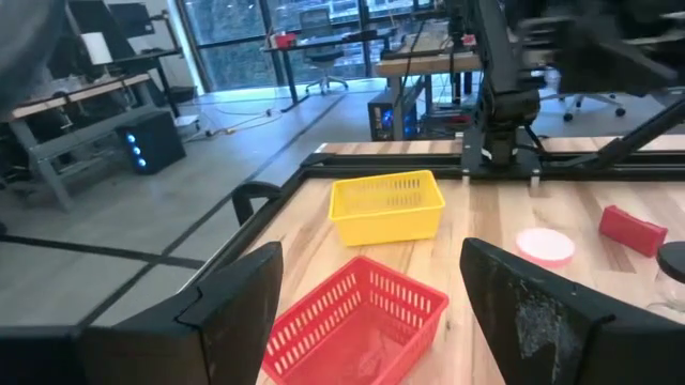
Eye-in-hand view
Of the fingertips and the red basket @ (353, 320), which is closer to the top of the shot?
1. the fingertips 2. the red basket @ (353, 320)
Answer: 1
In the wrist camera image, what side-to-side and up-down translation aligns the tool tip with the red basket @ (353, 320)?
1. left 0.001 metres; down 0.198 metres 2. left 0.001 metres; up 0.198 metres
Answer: 1
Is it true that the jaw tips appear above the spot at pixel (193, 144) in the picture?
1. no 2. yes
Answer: 1
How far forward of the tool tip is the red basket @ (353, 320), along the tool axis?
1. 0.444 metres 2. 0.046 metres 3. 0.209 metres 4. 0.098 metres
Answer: 3
